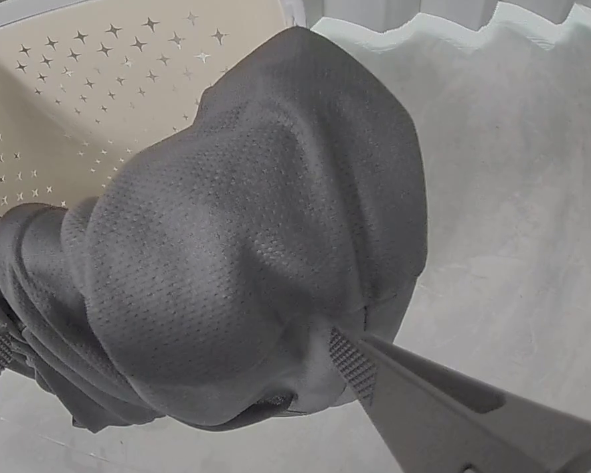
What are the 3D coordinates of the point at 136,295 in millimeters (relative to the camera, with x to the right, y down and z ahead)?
(-36, 15, 77)

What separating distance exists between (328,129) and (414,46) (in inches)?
28.66

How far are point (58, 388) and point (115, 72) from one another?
0.307 meters

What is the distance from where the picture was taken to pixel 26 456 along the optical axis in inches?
13.14

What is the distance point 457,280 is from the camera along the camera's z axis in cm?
45.7

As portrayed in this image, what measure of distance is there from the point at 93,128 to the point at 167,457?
0.416 m

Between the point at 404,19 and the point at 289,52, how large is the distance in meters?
0.705

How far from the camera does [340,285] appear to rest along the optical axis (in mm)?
97

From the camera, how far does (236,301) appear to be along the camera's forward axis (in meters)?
0.082

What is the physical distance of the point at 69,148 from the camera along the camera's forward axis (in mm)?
394

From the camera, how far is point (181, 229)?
8.0 cm

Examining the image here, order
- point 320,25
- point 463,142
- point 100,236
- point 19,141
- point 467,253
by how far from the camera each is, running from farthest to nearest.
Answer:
point 320,25 > point 463,142 > point 467,253 > point 19,141 > point 100,236

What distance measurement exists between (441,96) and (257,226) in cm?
64.1

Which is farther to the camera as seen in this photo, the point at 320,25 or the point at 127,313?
the point at 320,25

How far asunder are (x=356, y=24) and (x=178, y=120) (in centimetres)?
51.1

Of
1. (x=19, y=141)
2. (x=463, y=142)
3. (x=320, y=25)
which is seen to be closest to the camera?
(x=19, y=141)

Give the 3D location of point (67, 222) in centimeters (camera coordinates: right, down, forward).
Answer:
(-6.1, -0.2, 8.1)

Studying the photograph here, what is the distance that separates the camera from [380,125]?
0.099 metres

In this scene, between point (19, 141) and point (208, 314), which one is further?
point (19, 141)

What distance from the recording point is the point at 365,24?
655 millimetres

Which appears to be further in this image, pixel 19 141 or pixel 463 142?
pixel 463 142

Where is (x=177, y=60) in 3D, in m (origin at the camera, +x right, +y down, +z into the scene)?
(-0.104, -0.167, 0.286)

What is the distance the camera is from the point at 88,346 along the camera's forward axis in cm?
9.4
